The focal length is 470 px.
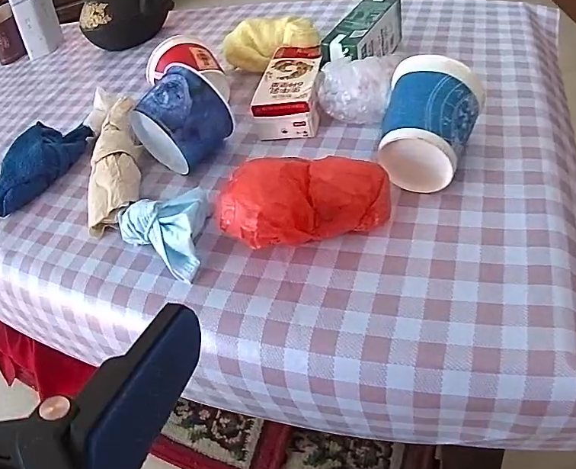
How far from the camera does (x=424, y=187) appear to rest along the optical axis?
0.307 metres

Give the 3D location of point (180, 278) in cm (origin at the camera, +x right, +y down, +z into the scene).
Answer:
(-7.2, 3.0, 30.7)

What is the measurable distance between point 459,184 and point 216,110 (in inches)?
7.57

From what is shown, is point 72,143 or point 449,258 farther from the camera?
point 72,143

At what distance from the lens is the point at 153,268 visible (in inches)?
12.65

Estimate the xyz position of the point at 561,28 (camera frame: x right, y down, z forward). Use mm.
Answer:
(959, -730, 1340)

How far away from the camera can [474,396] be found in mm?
222

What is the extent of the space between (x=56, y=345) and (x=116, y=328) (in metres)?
0.142

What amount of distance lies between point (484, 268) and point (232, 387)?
176 mm

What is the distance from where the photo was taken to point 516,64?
1.331 feet

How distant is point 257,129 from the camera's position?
1.275ft

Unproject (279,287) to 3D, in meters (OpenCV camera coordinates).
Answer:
(-0.006, 0.033, 0.287)

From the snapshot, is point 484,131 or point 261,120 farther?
point 261,120

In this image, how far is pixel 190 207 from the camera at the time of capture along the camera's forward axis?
1.012 ft

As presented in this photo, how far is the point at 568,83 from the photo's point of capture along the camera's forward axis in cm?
111.9

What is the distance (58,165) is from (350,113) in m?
0.285

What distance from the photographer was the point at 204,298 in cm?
29.3

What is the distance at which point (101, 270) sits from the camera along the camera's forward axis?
1.083ft

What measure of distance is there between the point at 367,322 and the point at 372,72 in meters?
0.203

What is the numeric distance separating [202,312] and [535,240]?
0.694 feet

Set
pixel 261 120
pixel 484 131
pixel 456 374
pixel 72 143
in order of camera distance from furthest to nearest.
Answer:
pixel 72 143
pixel 261 120
pixel 484 131
pixel 456 374

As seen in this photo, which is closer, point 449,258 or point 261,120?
point 449,258

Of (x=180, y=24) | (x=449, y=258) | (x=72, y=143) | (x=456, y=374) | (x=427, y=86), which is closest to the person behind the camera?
(x=456, y=374)
